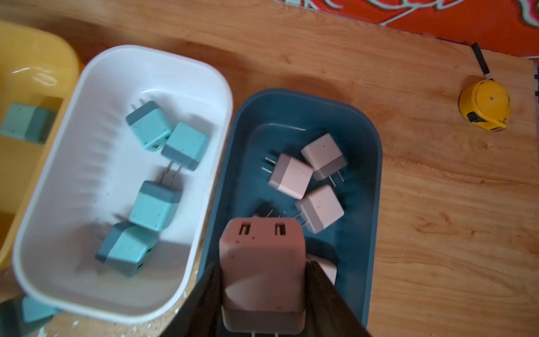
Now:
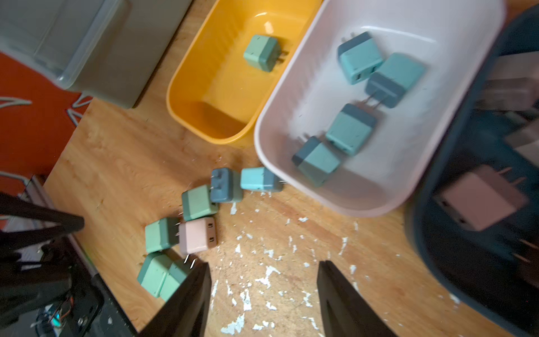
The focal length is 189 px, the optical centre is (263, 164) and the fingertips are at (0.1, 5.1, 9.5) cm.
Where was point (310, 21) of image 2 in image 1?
[68, 101]
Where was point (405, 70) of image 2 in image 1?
[190, 140]
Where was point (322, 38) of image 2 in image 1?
[100, 111]
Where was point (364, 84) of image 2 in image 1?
[160, 153]
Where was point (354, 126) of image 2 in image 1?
[153, 205]
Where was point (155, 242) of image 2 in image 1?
out of view
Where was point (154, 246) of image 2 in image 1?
out of view
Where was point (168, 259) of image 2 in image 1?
out of view
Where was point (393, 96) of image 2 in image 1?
[185, 166]
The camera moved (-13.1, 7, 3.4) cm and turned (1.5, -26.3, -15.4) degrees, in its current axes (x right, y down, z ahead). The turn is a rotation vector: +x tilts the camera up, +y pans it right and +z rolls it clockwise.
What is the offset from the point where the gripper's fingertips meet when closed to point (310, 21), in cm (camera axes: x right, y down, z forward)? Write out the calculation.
Match in image 1: (68, 101)
Lens distortion: small
Corrected for the turn = (68, 101) rotated by (-1.5, 26.3, 15.4) degrees = (211, 94)
Disparity in x = 211 - 310 = -99 px
Pixels from centre = 211 - 263 = -52 px
Depth = (focal length * move right - pixels from centre * move ahead) / disparity = (189 * (-13.1) - (-52) * 3.4) / (-99) = (-2475.9 - (-176.8)) / (-99) = -2299.1 / (-99) = 23.2 cm
Right of the camera ≈ 5.8 cm
Down from the camera ≈ -16.3 cm
From the fingertips = (right, down, depth) - fingertips = (5.8, -16.3, 23.2) - (0.1, 5.1, 9.5) = (5.7, -21.4, 13.7) cm
Would closing now pinch that exact spot? no
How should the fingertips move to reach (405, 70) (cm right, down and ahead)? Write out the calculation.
Match in image 1: (190, 140)
Lens distortion: small
Corrected for the turn = (190, 140) rotated by (-1.5, 26.3, 15.4) degrees = (287, 140)
Disparity in x = 287 - 405 = -118 px
Pixels from centre = 287 - 263 = 24 px
Depth = (focal length * move right - pixels from centre * move ahead) / disparity = (189 * (-13.1) - 24 * 3.4) / (-118) = (-2475.9 - 81.6) / (-118) = -2557.5 / (-118) = 21.7 cm
Right of the camera ≈ 16.3 cm
Down from the camera ≈ -10.0 cm
From the fingertips = (right, down, depth) - fingertips = (16.3, -10.0, 21.7) - (0.1, 5.1, 9.5) = (16.2, -15.1, 12.2) cm
Would closing now pinch that exact spot? no
